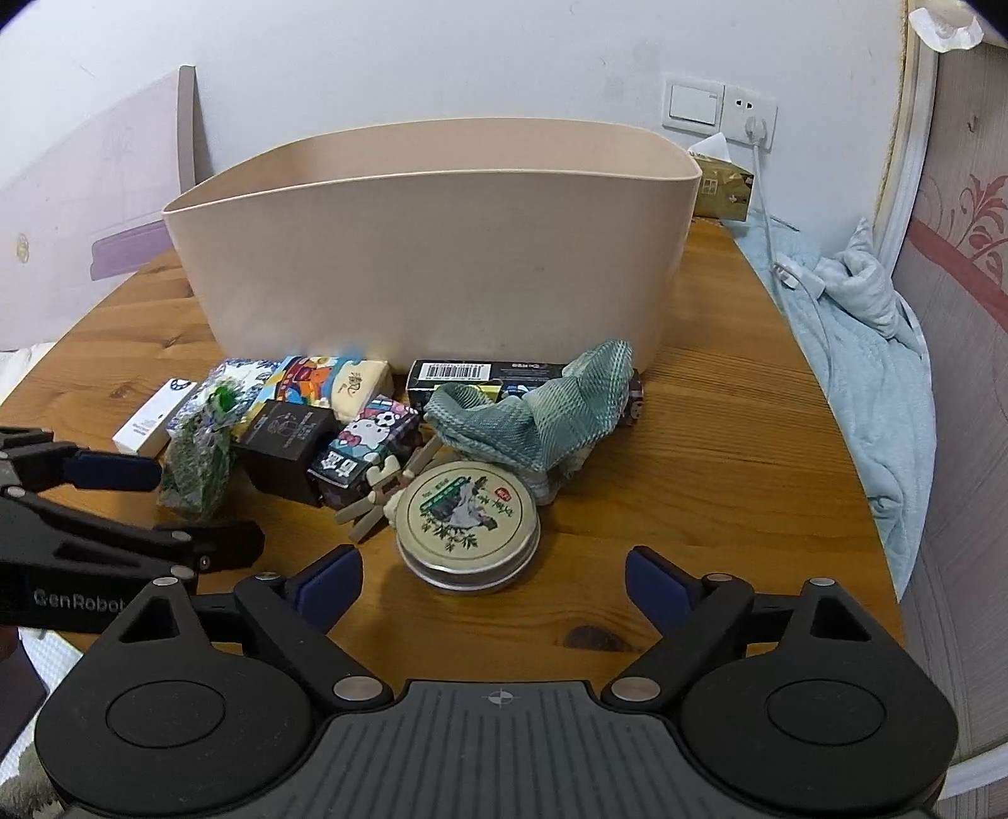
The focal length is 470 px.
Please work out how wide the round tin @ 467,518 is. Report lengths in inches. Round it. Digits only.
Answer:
2
